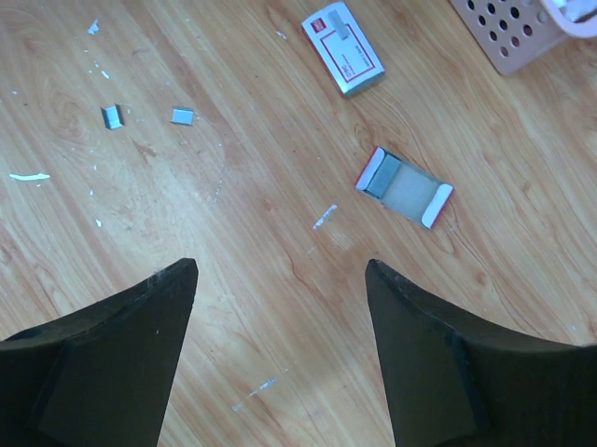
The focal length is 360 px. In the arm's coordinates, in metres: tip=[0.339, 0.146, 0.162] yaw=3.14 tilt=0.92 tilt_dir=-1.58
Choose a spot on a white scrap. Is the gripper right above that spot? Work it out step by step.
White scrap: pixel (330, 209)
Going straight down, the gripper lands at: (286, 255)
Offset right in the picture ≈ 0.036 m
Offset up in the picture ≈ 0.037 m
Picture right, in the arm's axes = (cos(yaw), sin(yaw)) = (cos(3.14), sin(3.14)) = (-1.000, 0.002)
Picture up, in the arm's axes = (-sin(yaw), cos(yaw)) = (-0.002, -1.000)
Move = offset right × picture right + offset up × picture up = 0.036 × (-1.000, 0.002) + 0.037 × (-0.002, -1.000) = (-0.036, -0.037) m
New position = tip + move = (0.339, 0.146) + (-0.036, -0.037) = (0.303, 0.109) m
Distance to move = √((-0.036)² + (-0.037)²) = 0.052 m
Lined up (within 0.02 m)? 0.052 ≥ 0.02, so no
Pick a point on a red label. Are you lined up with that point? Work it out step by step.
Red label: pixel (318, 25)
Going straight down, the gripper lands at: (286, 255)
Offset right in the picture ≈ 0.026 m
Offset up in the picture ≈ 0.184 m
Picture right, in the arm's axes = (cos(yaw), sin(yaw)) = (cos(3.14), sin(3.14)) = (-1.000, 0.002)
Picture up, in the arm's axes = (-sin(yaw), cos(yaw)) = (-0.002, -1.000)
Move = offset right × picture right + offset up × picture up = 0.026 × (-1.000, 0.002) + 0.184 × (-0.002, -1.000) = (-0.026, -0.184) m
New position = tip + move = (0.339, 0.146) + (-0.026, -0.184) = (0.313, -0.038) m
Distance to move = √((-0.026)² + (-0.184)²) = 0.186 m
Lined up (within 0.02 m)? 0.186 ≥ 0.02, so no
